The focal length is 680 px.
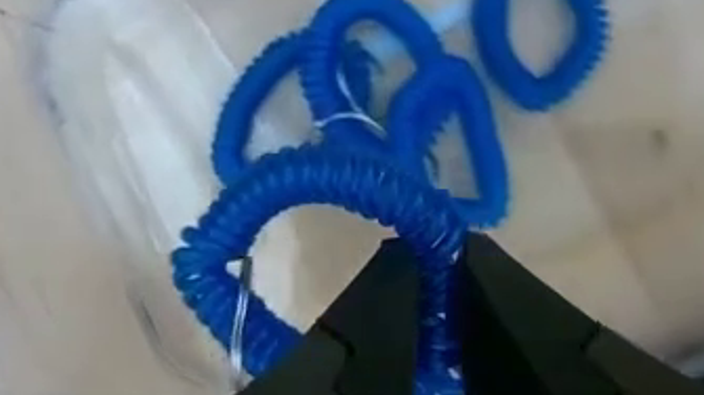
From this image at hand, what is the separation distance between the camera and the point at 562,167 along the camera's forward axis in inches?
9.03

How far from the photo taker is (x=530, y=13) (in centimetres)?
22.2

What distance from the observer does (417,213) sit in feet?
0.335

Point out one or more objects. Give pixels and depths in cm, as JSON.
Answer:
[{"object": "blue spring keychain", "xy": [301, 223], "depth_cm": 22.6}]

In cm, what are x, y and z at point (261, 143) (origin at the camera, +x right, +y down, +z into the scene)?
(-3.0, -1.8, 22.2)

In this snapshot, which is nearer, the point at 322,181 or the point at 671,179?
the point at 322,181

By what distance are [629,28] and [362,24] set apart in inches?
3.57

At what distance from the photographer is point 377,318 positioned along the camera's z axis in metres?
0.076

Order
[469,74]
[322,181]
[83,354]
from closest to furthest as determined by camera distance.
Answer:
[322,181] → [469,74] → [83,354]

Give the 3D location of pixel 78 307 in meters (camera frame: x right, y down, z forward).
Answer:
(-0.092, 0.037, 0.230)

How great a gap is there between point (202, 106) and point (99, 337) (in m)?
0.085

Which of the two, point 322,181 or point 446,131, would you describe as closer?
point 322,181

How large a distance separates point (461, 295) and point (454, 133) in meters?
0.140

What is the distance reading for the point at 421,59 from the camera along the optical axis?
0.214m

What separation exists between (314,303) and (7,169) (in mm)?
112

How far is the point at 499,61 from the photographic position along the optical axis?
0.701 feet

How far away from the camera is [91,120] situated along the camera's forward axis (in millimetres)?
223

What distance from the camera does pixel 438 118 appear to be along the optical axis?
210 mm
